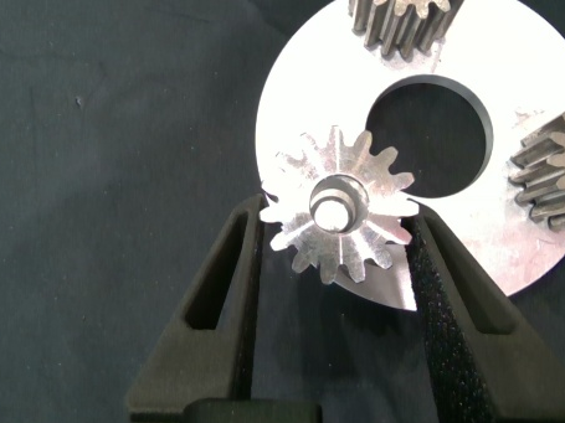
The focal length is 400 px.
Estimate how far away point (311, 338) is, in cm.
16.3
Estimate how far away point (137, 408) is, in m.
0.06
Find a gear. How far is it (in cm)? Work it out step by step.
Position in the image: (339, 209)
Endpoints: (276, 201), (418, 213)
Size in pixels = sqrt((418 - 276)^2 + (213 - 201)^2) = 143 px
Real size ≈ 3.8 cm
Distance from the camera = focal length * real size / size in pixels = 400 * 3.8 / 143 = 10.6 cm
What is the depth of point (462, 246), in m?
0.10
